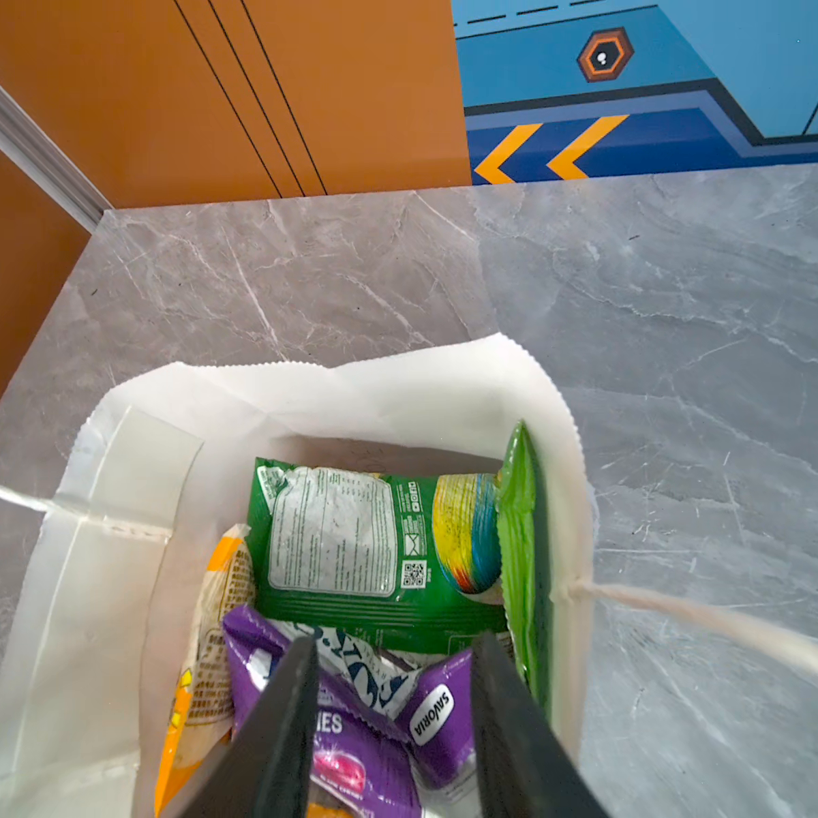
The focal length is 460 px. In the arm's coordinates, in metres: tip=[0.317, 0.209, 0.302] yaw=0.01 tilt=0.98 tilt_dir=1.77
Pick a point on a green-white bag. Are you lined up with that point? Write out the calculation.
Green-white bag: at (369, 546)
Going straight down, the gripper lands at: (455, 657)
Error right in the image ≈ -0.039 m
Error up in the image ≈ 0.042 m
Image right, in the arm's axes = (cos(yaw), sin(yaw)) = (cos(0.01), sin(0.01)) = (1.000, 0.010)
Image up, in the arm's axes = (-sin(yaw), cos(yaw)) = (-0.010, 1.000)
Move = error right * image right + error up * image up = -0.039 * (1.000, 0.010) + 0.042 * (-0.010, 1.000) = (-0.039, 0.042) m
Goal = tip + move = (0.317, 0.209) + (-0.039, 0.042) = (0.278, 0.251) m
Length of the move = sqrt((-0.039)^2 + 0.042^2) = 0.057 m
Lined up (within 0.02 m)? 0.057 >= 0.02, so no
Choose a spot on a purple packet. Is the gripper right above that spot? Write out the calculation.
Purple packet: at (362, 737)
Going straight down, the gripper lands at: (455, 657)
Error right in the image ≈ -0.029 m
Error up in the image ≈ -0.022 m
Image right, in the arm's axes = (cos(yaw), sin(yaw)) = (cos(0.01), sin(0.01)) = (1.000, 0.010)
Image up, in the arm's axes = (-sin(yaw), cos(yaw)) = (-0.010, 1.000)
Move = error right * image right + error up * image up = -0.029 * (1.000, 0.010) + (-0.022) * (-0.010, 1.000) = (-0.029, -0.022) m
Goal = tip + move = (0.317, 0.209) + (-0.029, -0.022) = (0.288, 0.187) m
Length of the move = sqrt((-0.029)^2 + (-0.022)^2) = 0.036 m
Lined up (within 0.02 m)? 0.036 >= 0.02, so no
